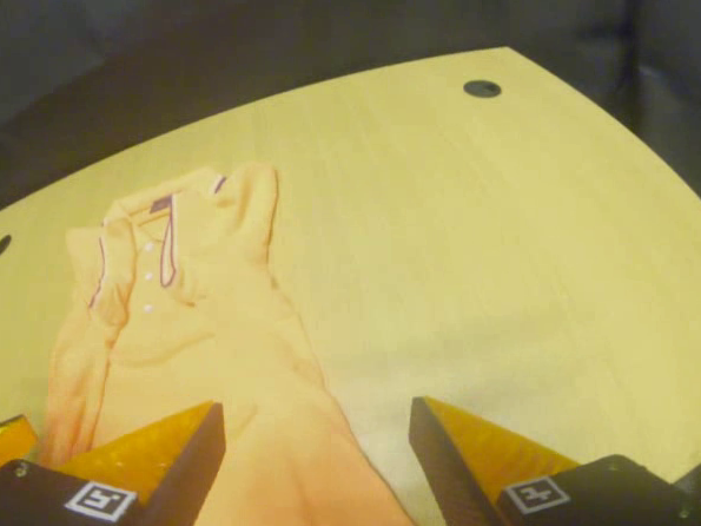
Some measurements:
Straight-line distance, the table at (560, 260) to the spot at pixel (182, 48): 59.9 centimetres.
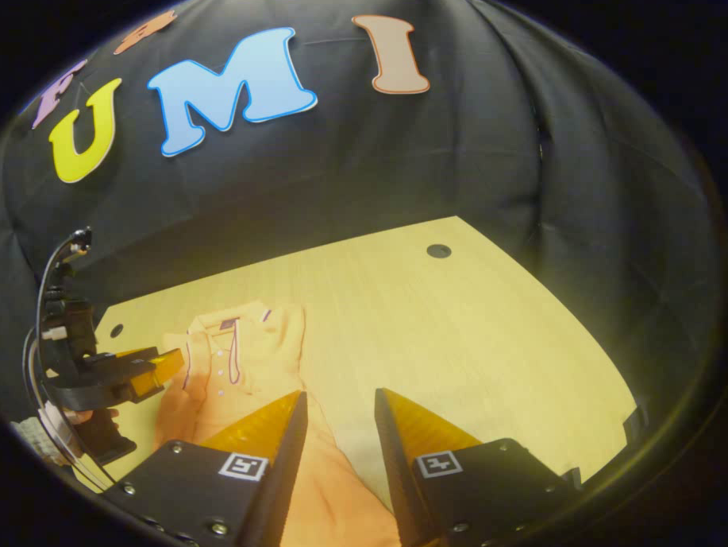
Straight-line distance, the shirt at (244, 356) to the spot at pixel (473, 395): 34.6 centimetres.
